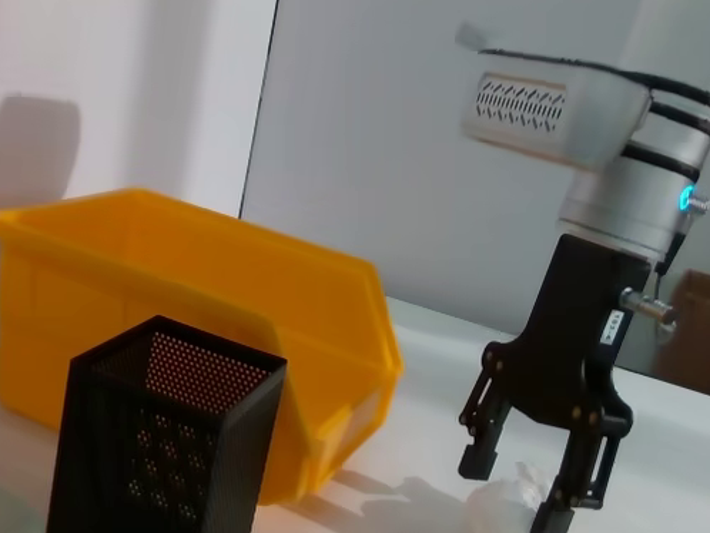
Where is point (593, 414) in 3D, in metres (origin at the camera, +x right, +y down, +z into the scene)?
(0.114, 0.071, 0.421)

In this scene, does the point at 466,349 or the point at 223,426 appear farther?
the point at 466,349

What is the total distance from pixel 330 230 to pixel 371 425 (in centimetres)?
39.9

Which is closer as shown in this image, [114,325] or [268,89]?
[114,325]

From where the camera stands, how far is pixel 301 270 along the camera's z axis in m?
0.547

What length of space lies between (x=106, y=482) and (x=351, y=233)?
1.813 feet

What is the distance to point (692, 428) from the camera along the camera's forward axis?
0.708 metres

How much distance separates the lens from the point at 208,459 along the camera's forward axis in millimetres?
343

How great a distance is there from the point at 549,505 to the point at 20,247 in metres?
0.307

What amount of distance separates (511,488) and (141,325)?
215 mm

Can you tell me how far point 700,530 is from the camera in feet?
1.821

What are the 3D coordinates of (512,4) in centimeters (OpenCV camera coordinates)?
(14.4, -24.0, 80.1)

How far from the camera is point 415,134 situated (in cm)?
85.1

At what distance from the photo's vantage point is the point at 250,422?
370 millimetres

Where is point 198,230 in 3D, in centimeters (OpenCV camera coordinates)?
(-10.2, -2.4, 56.7)

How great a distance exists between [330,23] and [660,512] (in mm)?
528

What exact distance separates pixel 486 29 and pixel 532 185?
153mm

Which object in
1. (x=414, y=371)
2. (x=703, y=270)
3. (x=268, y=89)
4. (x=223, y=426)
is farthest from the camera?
(x=703, y=270)

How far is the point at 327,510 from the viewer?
48.7 cm

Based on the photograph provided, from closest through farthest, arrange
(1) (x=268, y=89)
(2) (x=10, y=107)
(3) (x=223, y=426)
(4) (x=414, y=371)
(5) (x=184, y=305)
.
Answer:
(3) (x=223, y=426) → (5) (x=184, y=305) → (2) (x=10, y=107) → (4) (x=414, y=371) → (1) (x=268, y=89)

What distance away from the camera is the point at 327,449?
0.448 meters

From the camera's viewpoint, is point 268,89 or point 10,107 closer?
point 10,107

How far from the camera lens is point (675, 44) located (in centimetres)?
40.6
